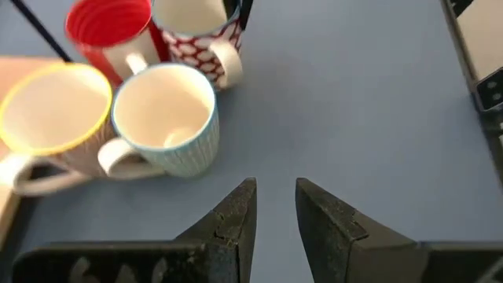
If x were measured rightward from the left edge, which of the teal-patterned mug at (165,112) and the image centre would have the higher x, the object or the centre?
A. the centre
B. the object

A

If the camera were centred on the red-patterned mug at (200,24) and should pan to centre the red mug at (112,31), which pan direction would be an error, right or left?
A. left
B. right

B

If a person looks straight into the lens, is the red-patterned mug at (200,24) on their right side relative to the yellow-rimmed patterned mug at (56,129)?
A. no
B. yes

A

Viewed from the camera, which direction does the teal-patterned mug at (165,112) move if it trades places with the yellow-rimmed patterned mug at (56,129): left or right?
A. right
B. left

B

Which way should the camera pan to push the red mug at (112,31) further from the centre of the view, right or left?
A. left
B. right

B

